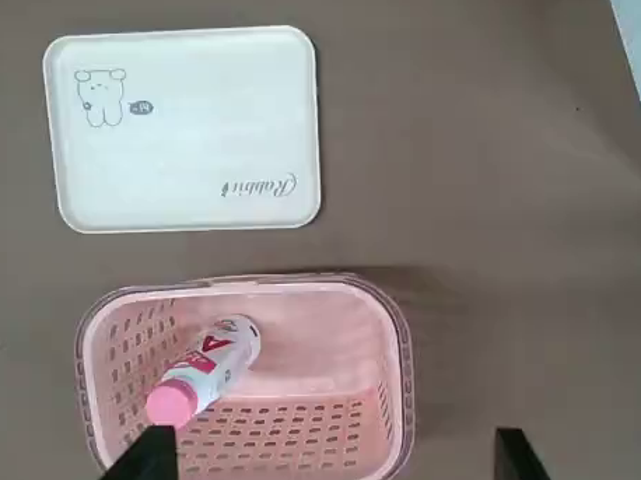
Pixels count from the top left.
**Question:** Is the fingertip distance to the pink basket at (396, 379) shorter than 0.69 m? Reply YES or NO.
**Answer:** YES

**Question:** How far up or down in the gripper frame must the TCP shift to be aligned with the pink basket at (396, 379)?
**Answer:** down by 0.093 m

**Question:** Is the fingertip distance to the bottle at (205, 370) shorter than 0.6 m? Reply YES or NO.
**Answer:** YES

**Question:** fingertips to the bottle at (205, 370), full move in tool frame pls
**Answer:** left by 0.146 m, then down by 0.093 m, then forward by 0.329 m

